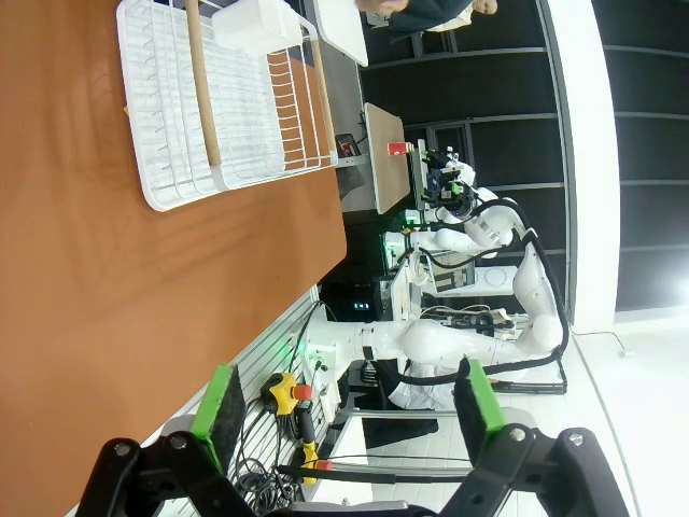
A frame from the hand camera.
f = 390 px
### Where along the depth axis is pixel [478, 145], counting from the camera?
About 453.8 centimetres from the camera.

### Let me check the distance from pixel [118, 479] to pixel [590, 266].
Around 521.5 centimetres, point to point.

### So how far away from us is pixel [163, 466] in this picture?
Looks like 9.6 centimetres.

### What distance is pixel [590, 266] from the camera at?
423.0 centimetres or so.

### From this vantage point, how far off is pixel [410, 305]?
255.4 centimetres from the camera.

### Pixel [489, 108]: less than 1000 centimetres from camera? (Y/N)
Y

